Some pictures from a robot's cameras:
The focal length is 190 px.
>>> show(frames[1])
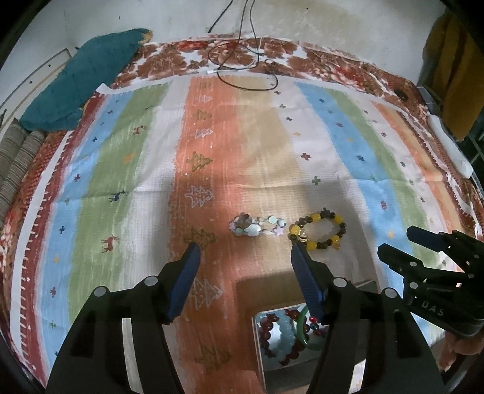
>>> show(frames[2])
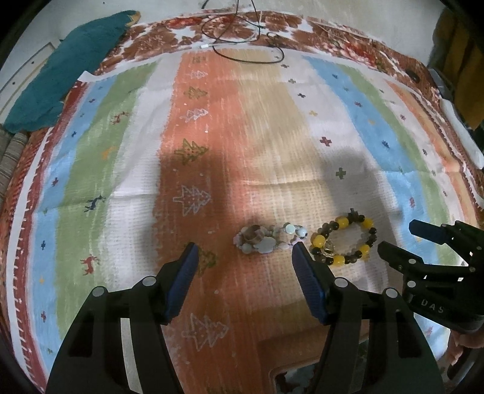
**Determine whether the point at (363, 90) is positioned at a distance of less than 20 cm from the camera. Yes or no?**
No.

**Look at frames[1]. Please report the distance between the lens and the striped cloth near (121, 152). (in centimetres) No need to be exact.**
Depth: 30 cm.

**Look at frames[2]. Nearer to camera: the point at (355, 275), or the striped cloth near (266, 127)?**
The point at (355, 275) is closer.

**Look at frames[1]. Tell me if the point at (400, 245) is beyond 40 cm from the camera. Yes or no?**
No.

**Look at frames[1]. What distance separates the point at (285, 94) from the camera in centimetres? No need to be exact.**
The depth is 44 cm.

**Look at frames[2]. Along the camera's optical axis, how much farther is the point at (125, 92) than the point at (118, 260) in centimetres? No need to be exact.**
12 cm, approximately.

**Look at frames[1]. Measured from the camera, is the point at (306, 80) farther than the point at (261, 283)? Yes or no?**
Yes.

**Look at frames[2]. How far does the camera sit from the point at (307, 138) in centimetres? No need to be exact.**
Estimated at 25 cm.

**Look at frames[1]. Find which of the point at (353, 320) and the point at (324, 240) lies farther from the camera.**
The point at (324, 240) lies farther out.

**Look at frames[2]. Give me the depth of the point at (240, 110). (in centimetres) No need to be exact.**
It's 26 cm away.

